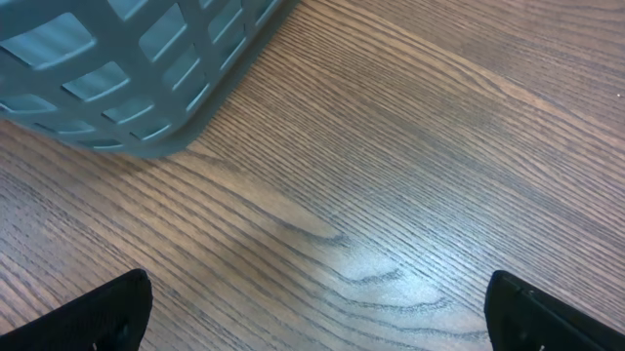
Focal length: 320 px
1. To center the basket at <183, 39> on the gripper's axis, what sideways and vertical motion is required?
5.2 cm to the left, 6.6 cm up
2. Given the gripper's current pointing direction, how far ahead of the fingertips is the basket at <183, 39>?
approximately 6.9 cm
